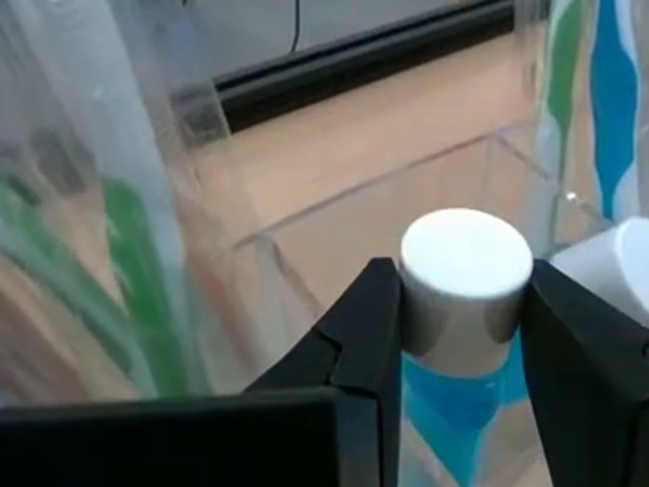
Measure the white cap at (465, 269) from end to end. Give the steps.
True span ≈ 2.8 cm
Edges: (465, 210), (465, 376)
Apparent span = 376 - 210 = 166 px
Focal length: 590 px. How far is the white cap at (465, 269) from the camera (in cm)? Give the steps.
Depth = focal length · true span / apparent span = 590 · 2.8 / 166 = 10.0 cm
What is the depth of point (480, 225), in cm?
10.2
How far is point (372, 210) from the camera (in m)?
0.240
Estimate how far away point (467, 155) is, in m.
0.272
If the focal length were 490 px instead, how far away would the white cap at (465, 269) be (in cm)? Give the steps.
Depth = focal length · true span / apparent span = 490 · 2.8 / 166 = 8.3 cm
